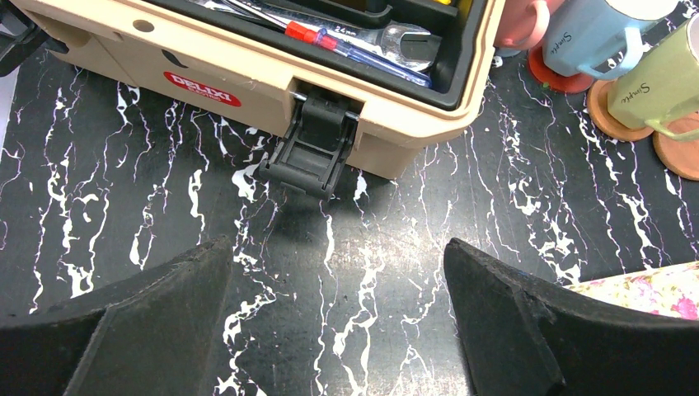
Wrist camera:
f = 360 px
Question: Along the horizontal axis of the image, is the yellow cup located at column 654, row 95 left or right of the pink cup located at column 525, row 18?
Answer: right

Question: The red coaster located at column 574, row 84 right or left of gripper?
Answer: right

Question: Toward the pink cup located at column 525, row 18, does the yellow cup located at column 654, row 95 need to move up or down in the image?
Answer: up

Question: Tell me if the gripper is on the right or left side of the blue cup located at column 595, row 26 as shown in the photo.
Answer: left

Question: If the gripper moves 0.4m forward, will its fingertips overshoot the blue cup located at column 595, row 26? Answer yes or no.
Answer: yes

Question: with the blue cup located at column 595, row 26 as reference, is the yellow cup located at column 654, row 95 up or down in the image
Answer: down

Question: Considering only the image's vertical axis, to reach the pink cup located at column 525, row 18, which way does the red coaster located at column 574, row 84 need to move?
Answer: up

